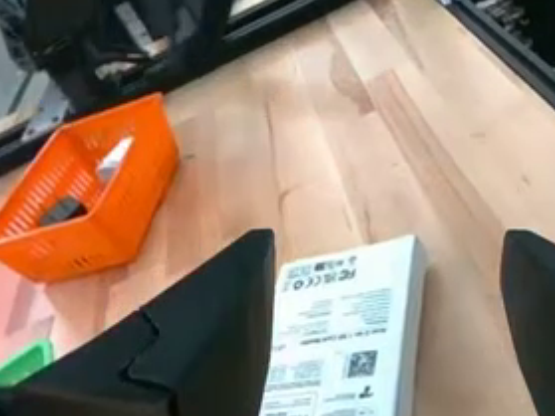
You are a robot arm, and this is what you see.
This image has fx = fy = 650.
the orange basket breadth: 16.8 centimeters
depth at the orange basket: 44.1 centimeters
